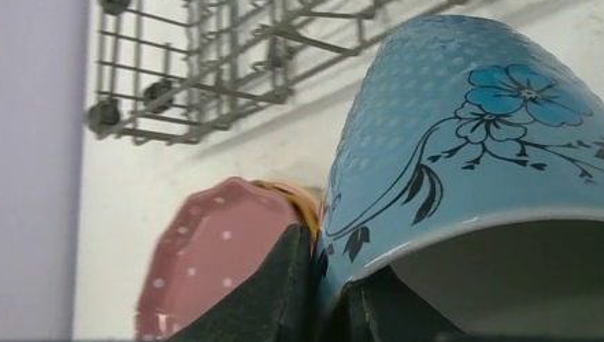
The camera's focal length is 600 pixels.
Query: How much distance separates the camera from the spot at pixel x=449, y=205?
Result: 99 millimetres
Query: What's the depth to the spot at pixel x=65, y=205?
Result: 858 millimetres
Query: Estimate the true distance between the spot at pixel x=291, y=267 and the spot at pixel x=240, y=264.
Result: 299 millimetres
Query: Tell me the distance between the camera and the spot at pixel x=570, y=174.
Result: 99 millimetres
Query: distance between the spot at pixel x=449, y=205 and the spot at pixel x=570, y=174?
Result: 22 millimetres
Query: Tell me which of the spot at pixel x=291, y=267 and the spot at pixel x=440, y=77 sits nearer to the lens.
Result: The spot at pixel x=291, y=267
